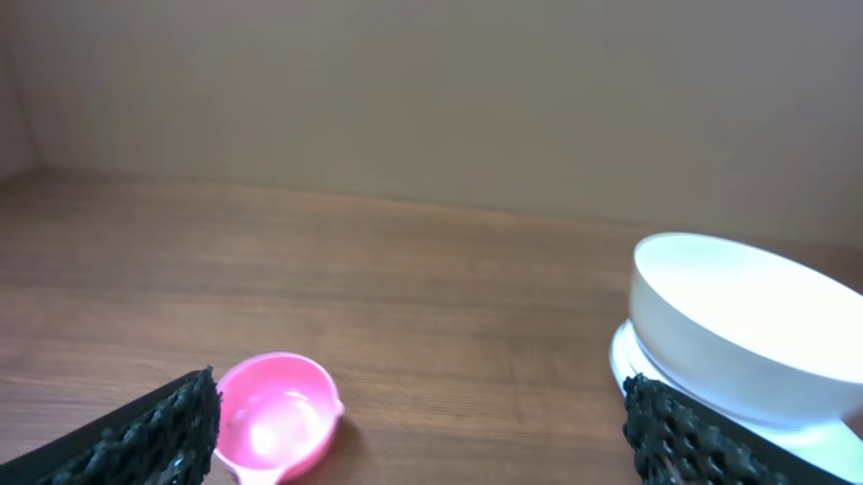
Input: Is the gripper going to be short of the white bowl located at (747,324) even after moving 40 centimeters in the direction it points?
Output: No.
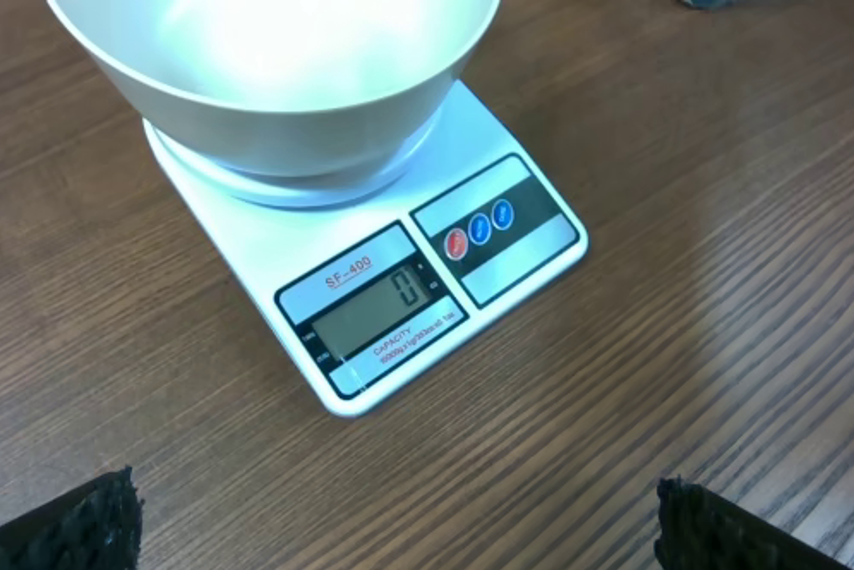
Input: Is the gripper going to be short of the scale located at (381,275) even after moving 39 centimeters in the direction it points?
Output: No.
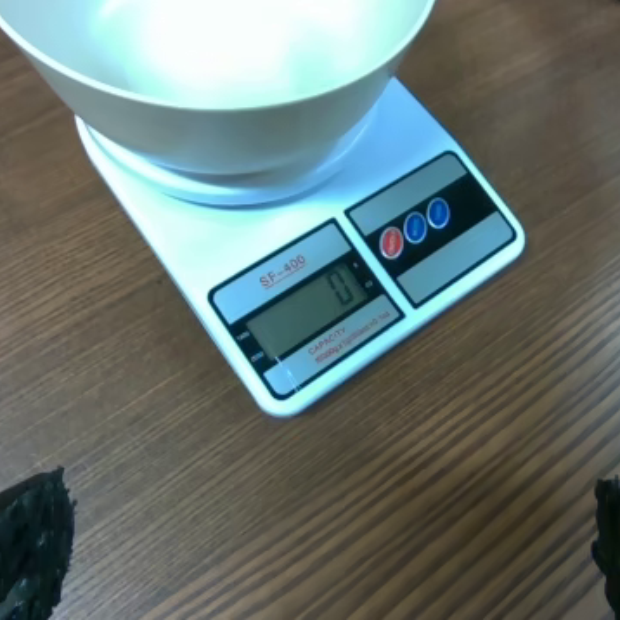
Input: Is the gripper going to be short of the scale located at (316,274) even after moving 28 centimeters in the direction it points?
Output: No.
